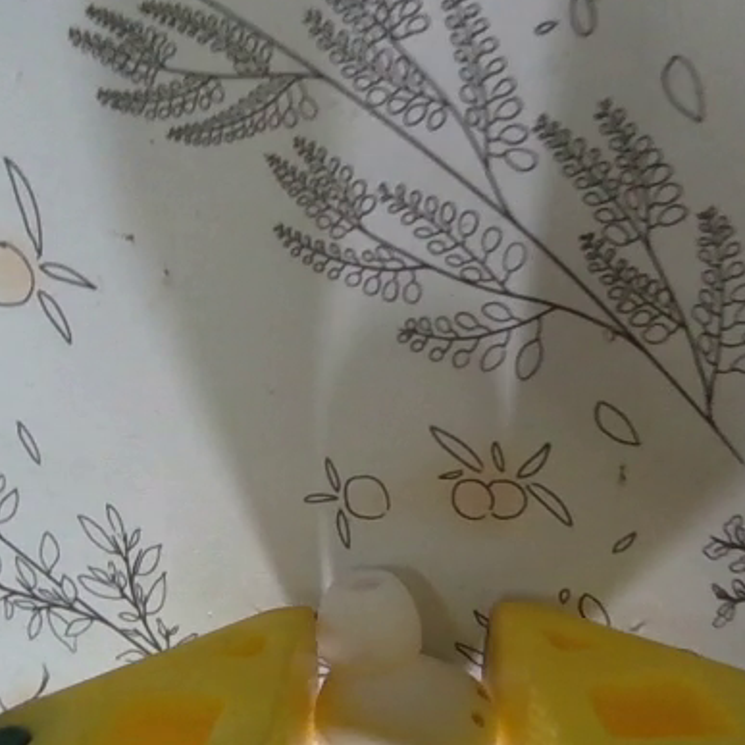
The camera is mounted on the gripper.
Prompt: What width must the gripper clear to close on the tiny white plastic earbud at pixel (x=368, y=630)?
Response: About 1.2 centimetres.

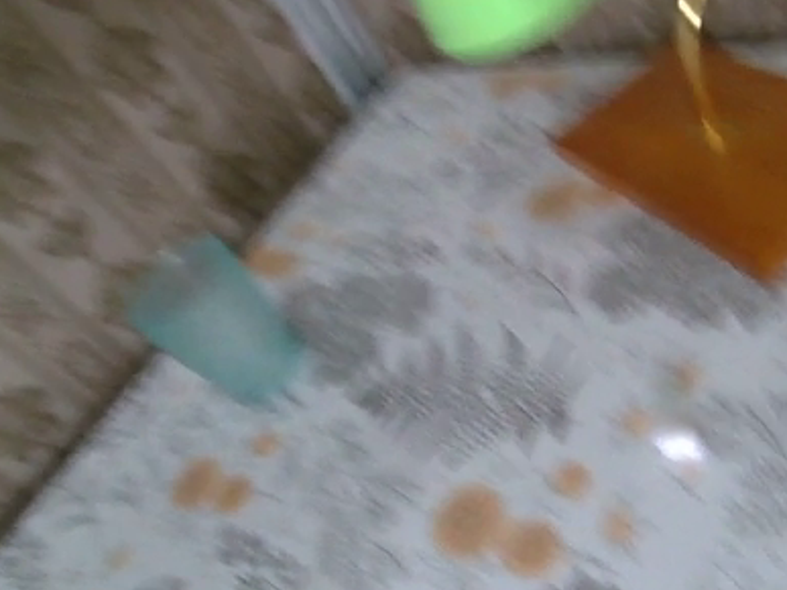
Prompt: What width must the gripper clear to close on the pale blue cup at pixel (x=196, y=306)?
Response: About 6.8 centimetres.

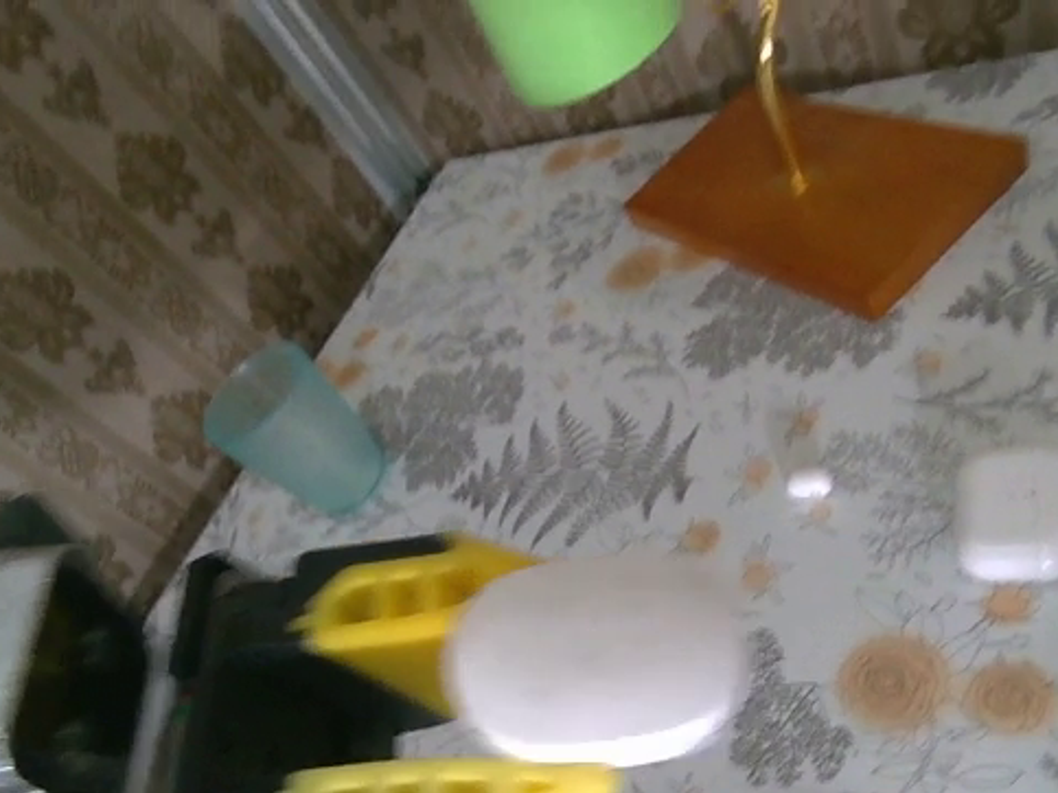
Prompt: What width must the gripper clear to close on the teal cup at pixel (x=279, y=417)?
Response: About 6.8 centimetres.

